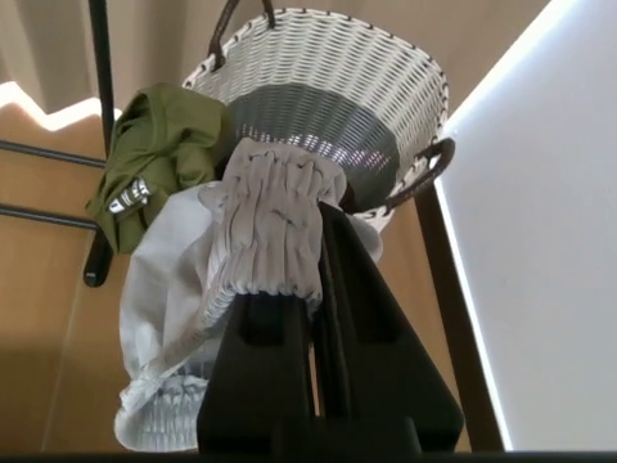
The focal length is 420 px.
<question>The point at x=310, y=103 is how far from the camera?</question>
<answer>The depth is 31.6 inches.</answer>
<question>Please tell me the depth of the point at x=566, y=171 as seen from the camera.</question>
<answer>30.1 inches.</answer>
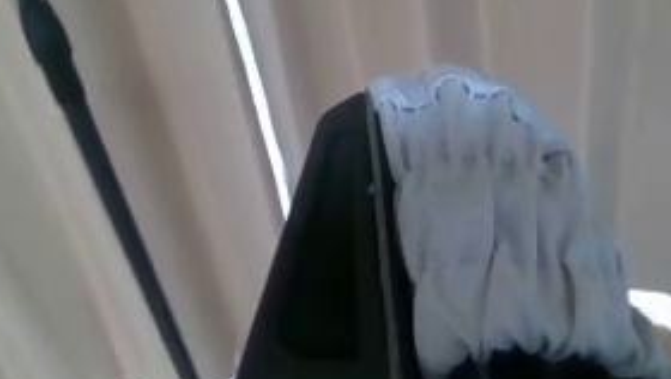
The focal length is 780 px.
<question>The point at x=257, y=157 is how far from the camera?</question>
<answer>The depth is 37.2 inches.</answer>
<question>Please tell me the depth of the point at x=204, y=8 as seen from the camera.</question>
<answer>31.5 inches.</answer>
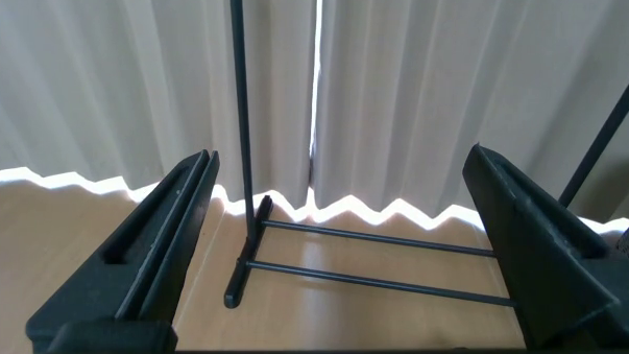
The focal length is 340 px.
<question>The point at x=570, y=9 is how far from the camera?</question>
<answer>The depth is 28.6 inches.</answer>
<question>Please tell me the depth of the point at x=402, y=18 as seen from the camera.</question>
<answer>29.7 inches.</answer>
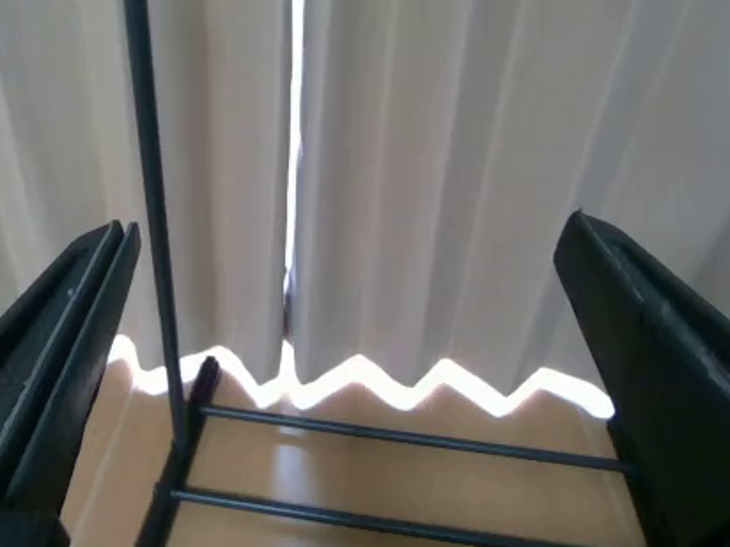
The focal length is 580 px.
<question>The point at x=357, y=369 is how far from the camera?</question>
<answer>The depth is 42.2 inches.</answer>
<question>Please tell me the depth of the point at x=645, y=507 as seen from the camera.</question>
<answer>37.2 inches.</answer>
